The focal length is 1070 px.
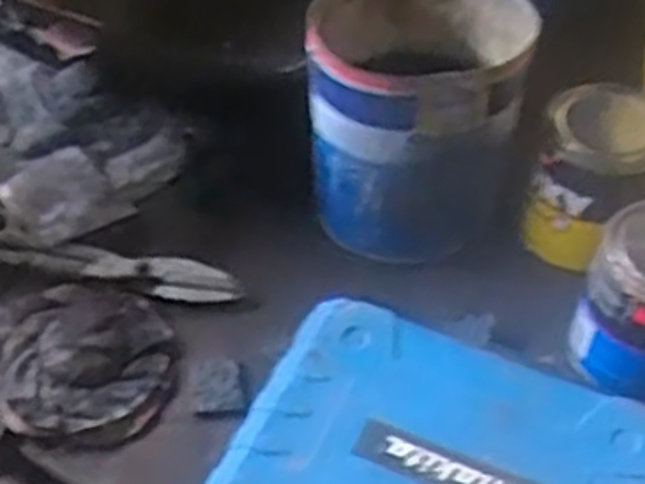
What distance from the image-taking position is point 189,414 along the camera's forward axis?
0.810m

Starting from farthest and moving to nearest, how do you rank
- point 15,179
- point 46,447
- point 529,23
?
point 15,179
point 529,23
point 46,447

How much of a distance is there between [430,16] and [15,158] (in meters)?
0.393

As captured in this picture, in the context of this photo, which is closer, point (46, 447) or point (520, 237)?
point (46, 447)

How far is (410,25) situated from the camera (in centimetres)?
91.0

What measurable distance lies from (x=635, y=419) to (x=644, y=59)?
16.69 inches

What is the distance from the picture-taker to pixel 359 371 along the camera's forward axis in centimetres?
75.8

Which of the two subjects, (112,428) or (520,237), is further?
(520,237)

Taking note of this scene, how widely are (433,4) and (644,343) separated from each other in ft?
1.037

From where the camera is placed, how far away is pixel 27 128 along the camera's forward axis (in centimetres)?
98.9

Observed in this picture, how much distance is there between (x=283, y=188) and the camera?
0.922 m

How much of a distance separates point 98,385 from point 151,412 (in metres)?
0.047

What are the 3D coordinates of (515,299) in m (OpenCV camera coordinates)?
(0.160, 0.049, 0.921)

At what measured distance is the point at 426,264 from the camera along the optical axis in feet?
2.972

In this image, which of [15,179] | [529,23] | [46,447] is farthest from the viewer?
[15,179]

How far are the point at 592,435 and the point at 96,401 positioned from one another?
36.0cm

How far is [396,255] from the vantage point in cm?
90.2

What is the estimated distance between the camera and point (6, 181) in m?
0.952

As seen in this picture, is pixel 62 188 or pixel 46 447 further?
pixel 62 188

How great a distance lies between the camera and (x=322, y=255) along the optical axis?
0.914 meters

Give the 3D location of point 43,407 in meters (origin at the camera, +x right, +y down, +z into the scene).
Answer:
(-0.212, 0.126, 0.794)

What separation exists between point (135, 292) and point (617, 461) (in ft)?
1.295

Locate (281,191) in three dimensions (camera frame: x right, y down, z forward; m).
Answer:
(-0.036, -0.043, 0.924)
